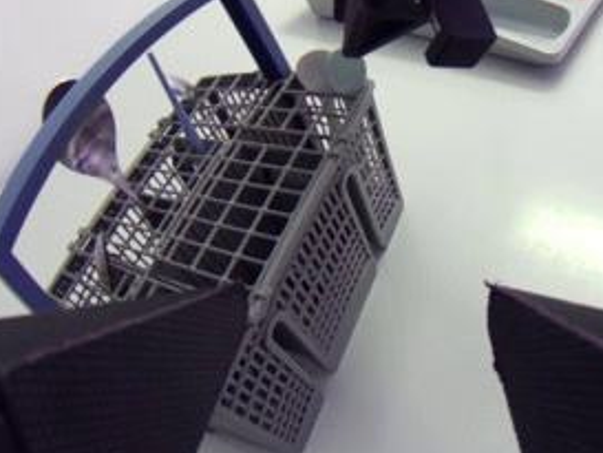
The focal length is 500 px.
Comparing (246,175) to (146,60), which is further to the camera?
(146,60)

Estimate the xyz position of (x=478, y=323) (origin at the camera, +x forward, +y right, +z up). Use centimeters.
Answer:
(30.6, 11.2, -6.5)

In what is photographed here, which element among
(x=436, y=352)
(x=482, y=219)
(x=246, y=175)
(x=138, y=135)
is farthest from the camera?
(x=138, y=135)

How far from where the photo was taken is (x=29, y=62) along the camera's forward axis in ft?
2.06

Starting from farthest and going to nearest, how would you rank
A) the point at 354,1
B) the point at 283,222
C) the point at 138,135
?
1. the point at 138,135
2. the point at 283,222
3. the point at 354,1

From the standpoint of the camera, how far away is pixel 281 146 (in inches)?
11.32

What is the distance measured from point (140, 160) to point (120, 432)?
11.29 inches

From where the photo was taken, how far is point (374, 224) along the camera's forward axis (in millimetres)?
336

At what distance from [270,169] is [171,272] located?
81mm

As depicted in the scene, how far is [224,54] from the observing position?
0.63m

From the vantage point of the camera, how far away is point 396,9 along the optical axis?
0.20m

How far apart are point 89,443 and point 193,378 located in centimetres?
3.1

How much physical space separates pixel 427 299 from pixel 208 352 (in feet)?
0.84

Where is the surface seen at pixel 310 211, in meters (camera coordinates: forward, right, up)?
(0.259, 0.004, 0.008)

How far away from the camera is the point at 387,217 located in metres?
0.35

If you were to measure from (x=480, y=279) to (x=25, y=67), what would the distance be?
66.1 centimetres

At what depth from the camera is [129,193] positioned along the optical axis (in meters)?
0.29

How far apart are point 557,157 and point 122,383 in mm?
377

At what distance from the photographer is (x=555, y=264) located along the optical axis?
308mm

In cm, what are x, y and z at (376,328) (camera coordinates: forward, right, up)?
(33.2, 4.9, -6.9)

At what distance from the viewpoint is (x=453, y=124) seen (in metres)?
0.42

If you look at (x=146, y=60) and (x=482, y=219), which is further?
(x=146, y=60)
